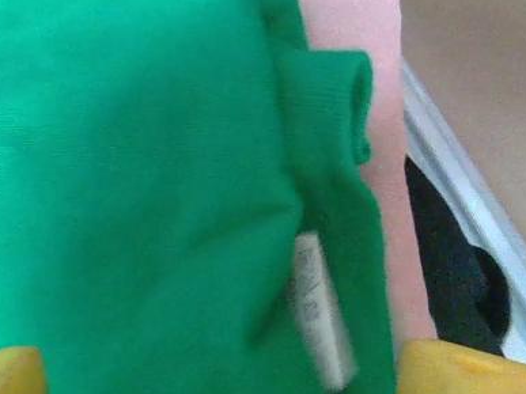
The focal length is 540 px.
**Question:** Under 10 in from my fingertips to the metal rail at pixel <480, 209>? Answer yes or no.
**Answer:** Yes.

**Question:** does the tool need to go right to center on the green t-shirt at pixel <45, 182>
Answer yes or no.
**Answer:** No.

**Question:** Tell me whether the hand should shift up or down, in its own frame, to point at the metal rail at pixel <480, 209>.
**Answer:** Down.

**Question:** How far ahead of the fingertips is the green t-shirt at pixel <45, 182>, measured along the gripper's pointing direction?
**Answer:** 38 mm.

